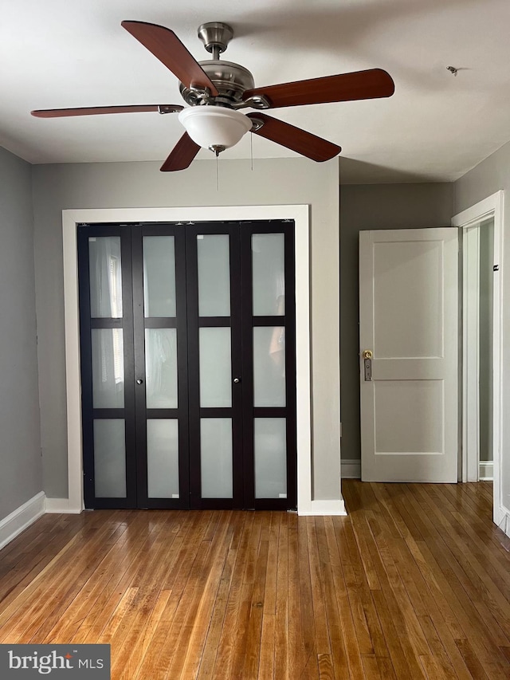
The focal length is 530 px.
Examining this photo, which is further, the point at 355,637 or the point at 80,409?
the point at 80,409

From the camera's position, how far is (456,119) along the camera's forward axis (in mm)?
3012

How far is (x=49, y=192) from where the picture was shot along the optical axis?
3861 millimetres

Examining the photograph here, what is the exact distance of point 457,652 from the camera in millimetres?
2260

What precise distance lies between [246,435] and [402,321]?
1.68 m

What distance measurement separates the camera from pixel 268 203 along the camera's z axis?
12.4 ft

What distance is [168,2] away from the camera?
1.85 metres

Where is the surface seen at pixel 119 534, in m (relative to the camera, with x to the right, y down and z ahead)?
(-0.90, 1.28, 3.53)

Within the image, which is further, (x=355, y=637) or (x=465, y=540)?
(x=465, y=540)

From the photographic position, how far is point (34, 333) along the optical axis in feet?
12.7

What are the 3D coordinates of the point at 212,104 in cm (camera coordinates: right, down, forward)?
(-15, -83, 187)

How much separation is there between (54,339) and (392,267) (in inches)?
108

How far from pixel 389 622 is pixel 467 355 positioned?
2596mm

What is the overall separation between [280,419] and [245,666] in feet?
6.11

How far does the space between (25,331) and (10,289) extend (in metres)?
0.33

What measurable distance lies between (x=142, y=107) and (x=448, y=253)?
325cm

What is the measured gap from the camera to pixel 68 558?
3.21m

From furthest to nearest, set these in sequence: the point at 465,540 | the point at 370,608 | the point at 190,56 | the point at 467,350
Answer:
the point at 467,350, the point at 465,540, the point at 370,608, the point at 190,56

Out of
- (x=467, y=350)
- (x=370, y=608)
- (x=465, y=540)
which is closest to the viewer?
(x=370, y=608)

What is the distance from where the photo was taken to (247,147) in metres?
3.51

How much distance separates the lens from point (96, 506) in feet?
13.1

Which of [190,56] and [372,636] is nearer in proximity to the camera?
[190,56]

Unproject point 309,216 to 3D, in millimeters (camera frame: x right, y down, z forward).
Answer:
(383, -867, 3746)
